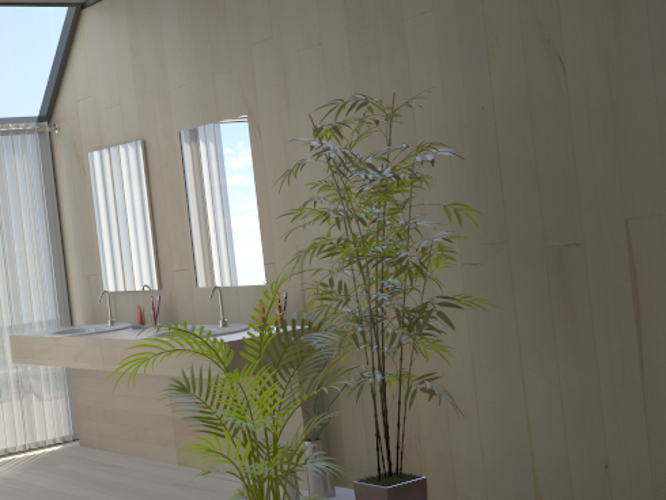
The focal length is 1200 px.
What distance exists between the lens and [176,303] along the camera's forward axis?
677 cm

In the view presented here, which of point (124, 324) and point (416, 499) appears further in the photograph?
point (124, 324)

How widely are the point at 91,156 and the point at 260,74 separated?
181cm

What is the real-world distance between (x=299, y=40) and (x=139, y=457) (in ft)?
9.08

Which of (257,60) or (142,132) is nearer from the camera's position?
(257,60)

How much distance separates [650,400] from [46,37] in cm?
1463

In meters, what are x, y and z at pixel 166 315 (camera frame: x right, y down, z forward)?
(-0.96, 0.38, 6.86)

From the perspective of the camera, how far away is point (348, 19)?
538cm

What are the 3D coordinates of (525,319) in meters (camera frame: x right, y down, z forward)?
(0.74, 0.27, 4.78)

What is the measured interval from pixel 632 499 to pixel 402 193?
143 cm

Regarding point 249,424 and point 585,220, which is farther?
point 585,220

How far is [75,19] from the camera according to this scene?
7290 millimetres

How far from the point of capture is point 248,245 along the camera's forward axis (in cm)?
617

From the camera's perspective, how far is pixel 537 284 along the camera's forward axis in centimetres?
471

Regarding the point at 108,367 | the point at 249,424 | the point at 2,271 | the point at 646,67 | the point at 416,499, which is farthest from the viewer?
the point at 2,271

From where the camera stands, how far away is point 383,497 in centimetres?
454

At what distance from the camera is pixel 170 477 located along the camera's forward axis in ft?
20.9

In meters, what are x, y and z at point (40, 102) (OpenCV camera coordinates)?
(-4.32, -2.18, 17.45)

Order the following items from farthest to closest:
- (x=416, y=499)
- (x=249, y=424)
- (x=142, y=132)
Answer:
(x=142, y=132) → (x=416, y=499) → (x=249, y=424)

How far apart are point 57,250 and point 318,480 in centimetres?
297

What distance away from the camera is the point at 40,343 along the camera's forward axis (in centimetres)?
700

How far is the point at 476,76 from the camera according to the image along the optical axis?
15.9ft

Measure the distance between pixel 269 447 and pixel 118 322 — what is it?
3172mm
